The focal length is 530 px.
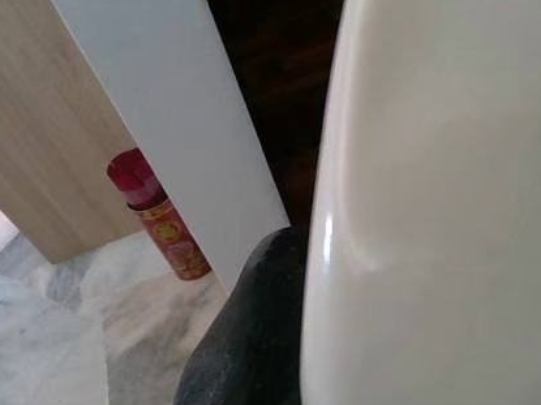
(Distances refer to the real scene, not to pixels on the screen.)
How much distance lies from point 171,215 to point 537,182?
977mm

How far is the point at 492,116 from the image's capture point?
2.24 inches

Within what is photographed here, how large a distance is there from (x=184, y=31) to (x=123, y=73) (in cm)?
8.1

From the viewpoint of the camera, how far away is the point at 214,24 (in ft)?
1.871

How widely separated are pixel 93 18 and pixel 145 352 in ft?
2.270

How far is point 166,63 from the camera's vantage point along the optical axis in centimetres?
58.4

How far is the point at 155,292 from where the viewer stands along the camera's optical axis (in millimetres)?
1139

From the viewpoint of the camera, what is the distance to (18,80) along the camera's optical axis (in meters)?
0.993

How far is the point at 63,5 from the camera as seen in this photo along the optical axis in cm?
52.0

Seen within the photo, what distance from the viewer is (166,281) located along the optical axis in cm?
115.2

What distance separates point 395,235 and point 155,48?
554 millimetres

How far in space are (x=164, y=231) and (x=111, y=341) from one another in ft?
0.862

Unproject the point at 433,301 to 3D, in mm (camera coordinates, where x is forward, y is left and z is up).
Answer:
(59, -18, -11)

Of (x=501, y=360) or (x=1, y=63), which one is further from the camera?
(x=1, y=63)

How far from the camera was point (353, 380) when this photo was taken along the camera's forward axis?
0.061 m

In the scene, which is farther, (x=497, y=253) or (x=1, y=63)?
(x=1, y=63)

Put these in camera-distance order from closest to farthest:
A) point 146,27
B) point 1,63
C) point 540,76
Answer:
point 540,76, point 146,27, point 1,63

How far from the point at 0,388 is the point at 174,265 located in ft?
1.413

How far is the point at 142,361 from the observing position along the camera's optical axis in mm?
1019

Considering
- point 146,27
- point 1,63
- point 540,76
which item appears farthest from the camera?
point 1,63

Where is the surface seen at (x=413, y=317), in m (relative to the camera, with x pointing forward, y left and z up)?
(0.059, -0.016, -0.013)

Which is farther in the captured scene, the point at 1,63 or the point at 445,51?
the point at 1,63

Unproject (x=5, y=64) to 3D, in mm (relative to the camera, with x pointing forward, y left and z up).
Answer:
(972, 471, 245)
